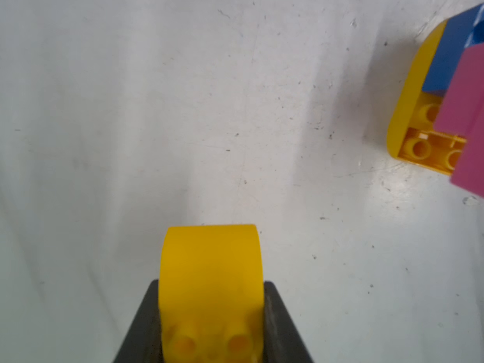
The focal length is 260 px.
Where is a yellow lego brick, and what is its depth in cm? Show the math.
Pixel: (212, 266)
Edges: (158, 301), (263, 301)
Apparent size = 263 − 158 = 105 px
True size ≈ 3.2 cm
Distance = focal length × true size / apparent size = 260 × 3.2 / 105 = 7.9 cm
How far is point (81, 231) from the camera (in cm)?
17.9
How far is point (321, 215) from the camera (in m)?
0.15
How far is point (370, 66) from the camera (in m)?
0.14
